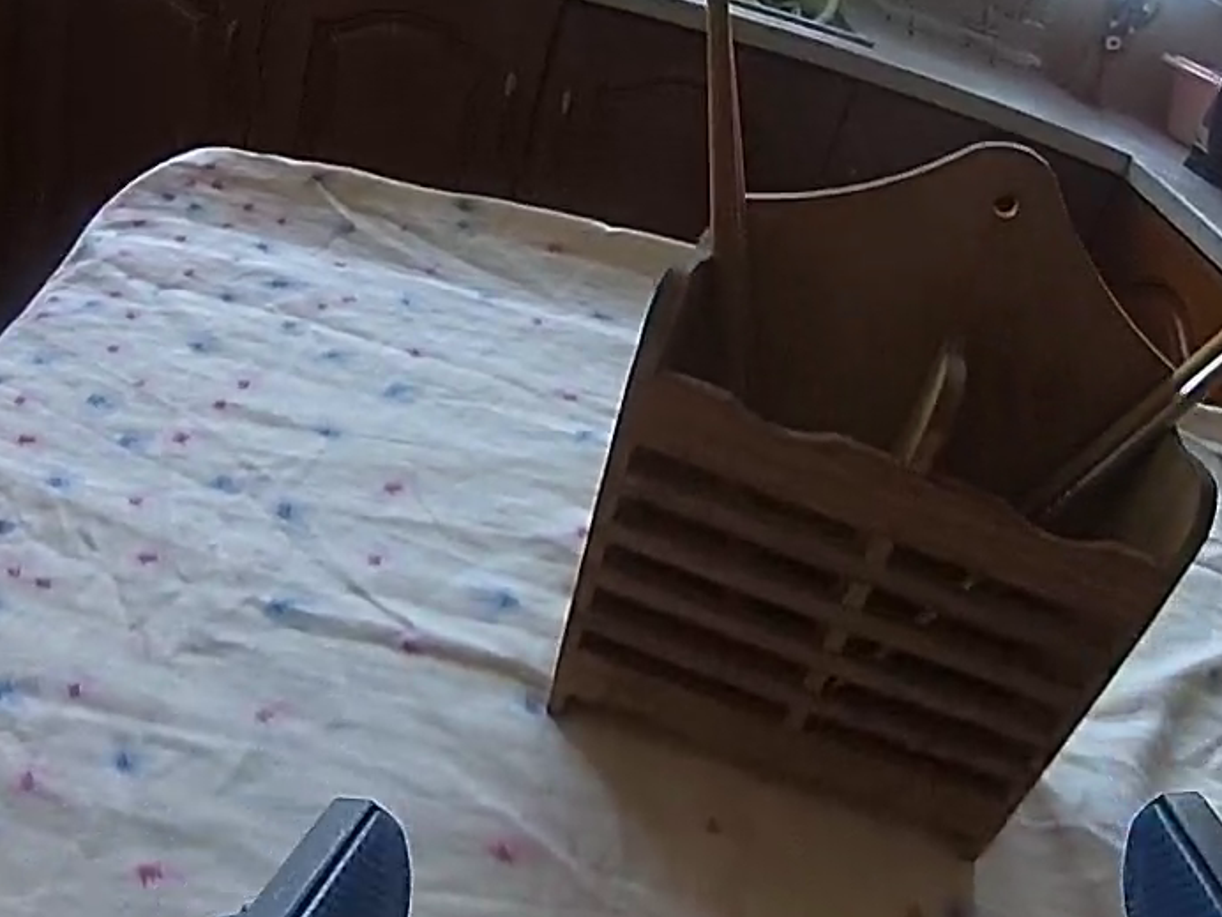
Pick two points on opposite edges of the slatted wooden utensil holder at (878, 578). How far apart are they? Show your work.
Actual size ≈ 19.2 cm
Edges: (786, 779), (1006, 141)
Apparent size = √((1006 - 786)² + (779 - 141)²) = 675 px
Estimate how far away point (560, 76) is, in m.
1.192
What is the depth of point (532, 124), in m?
1.223
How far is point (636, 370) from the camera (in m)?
0.257
